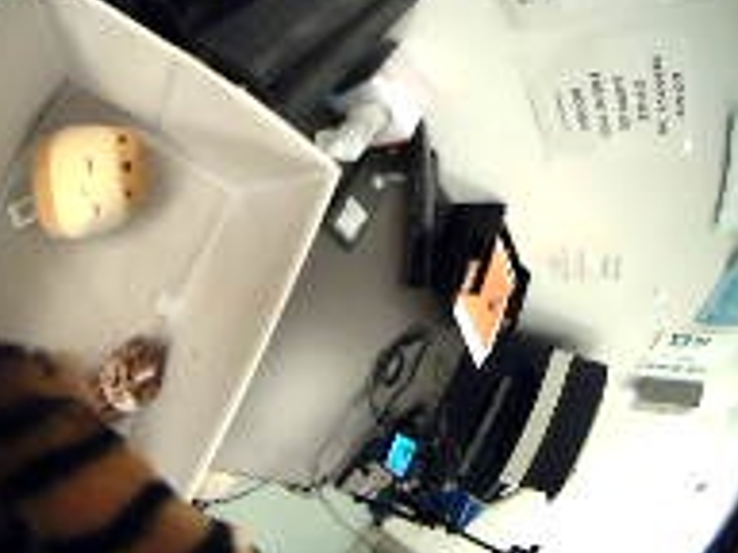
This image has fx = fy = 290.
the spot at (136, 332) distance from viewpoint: 24.4 centimeters.
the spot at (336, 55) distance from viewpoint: 20.7 centimeters.
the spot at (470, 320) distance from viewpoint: 66.1 centimeters.
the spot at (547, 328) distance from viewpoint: 104.4 centimeters.
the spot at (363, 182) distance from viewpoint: 49.5 centimeters.
